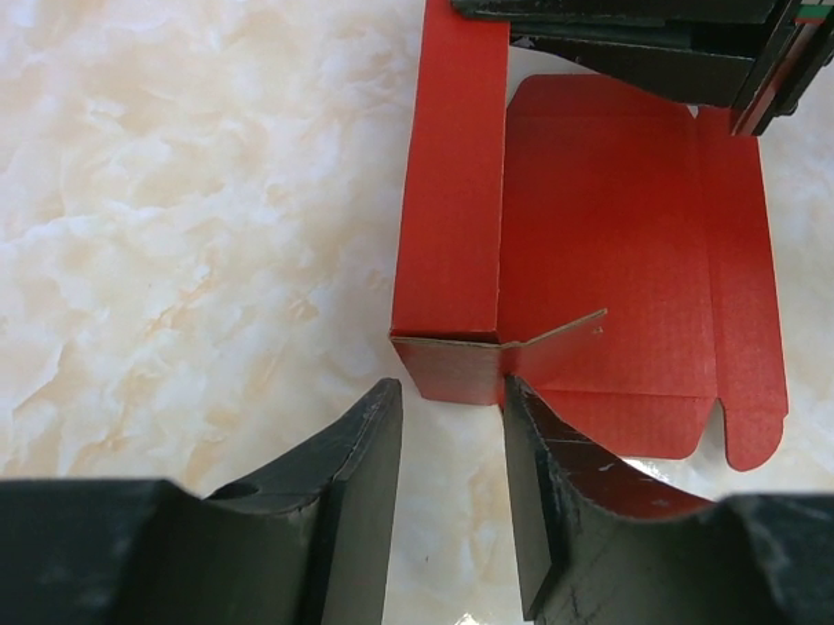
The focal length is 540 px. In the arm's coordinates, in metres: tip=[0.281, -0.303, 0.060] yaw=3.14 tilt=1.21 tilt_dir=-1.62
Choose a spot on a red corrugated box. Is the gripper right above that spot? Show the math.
Red corrugated box: at (585, 255)
Spot straight below the gripper: (450, 390)
Gap right in the picture ≈ 0.055 m
Gap up in the picture ≈ 0.061 m
Picture right, in the arm's axes = (cos(yaw), sin(yaw)) = (cos(3.14), sin(3.14)) = (-1.000, 0.002)
Picture up, in the arm's axes = (-sin(yaw), cos(yaw)) = (-0.002, -1.000)
Move = gap right × picture right + gap up × picture up = 0.055 × (-1.000, 0.002) + 0.061 × (-0.002, -1.000) = (-0.055, -0.061) m
Target = tip + move = (0.281, -0.303) + (-0.055, -0.061) = (0.226, -0.364) m
Distance to move = √((-0.055)² + (-0.061)²) = 0.082 m
Lined up (within 0.02 m)? 0.082 ≥ 0.02, so no
